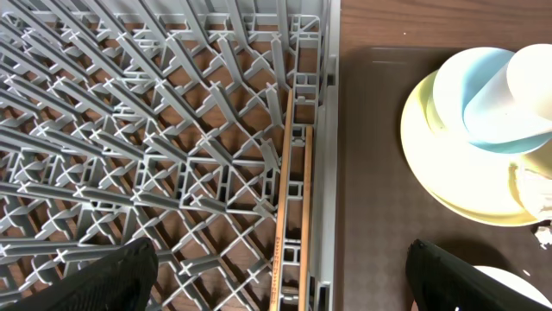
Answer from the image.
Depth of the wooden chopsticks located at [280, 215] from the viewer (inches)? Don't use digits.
Twelve inches
